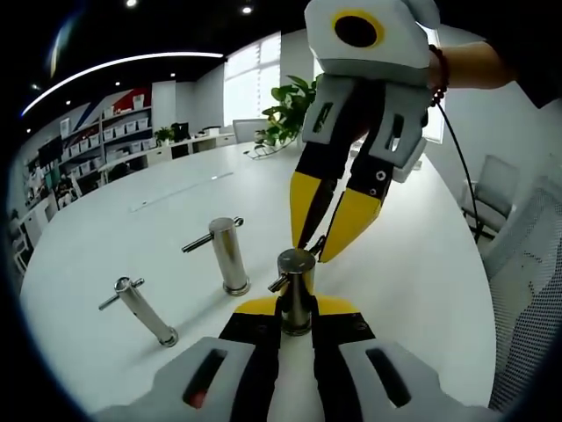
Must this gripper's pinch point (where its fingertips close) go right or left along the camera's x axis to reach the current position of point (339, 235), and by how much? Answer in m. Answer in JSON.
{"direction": "right", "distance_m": 0.023}

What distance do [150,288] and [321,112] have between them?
219mm

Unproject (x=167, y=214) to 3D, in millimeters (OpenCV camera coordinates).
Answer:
(-220, 1, 274)

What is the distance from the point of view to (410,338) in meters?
0.098

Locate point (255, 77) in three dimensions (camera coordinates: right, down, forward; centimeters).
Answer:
(-73.7, -274.6, 296.8)

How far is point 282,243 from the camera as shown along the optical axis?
0.216m

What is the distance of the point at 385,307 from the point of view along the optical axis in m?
0.130

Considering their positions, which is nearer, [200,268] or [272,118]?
[200,268]

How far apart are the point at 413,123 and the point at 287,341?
0.164 metres

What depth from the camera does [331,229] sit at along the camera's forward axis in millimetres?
104

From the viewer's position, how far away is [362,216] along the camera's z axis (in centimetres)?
9.6

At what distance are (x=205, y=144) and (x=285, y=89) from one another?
3114mm

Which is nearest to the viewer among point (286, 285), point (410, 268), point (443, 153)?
point (286, 285)

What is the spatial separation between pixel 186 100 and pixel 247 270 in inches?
242.55

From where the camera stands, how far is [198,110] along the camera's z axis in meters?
4.477

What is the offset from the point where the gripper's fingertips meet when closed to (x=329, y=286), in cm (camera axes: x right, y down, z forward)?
(3.0, 0.6, 4.1)

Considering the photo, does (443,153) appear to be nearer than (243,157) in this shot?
No

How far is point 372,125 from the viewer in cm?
10.1

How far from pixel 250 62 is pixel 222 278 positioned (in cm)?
432.5

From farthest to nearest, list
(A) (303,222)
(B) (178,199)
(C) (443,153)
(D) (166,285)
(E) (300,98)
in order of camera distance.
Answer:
(C) (443,153) → (E) (300,98) → (B) (178,199) → (D) (166,285) → (A) (303,222)

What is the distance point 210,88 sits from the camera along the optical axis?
152.14 inches

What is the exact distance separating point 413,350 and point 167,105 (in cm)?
597.1

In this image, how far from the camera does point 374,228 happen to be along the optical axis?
244mm

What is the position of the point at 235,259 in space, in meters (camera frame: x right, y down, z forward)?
(-0.043, 0.034, 0.133)

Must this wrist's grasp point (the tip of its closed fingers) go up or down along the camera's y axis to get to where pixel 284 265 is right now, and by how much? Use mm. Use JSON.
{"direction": "up", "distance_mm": 32}

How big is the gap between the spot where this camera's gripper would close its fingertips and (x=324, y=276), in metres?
0.059

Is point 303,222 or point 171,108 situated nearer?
point 303,222
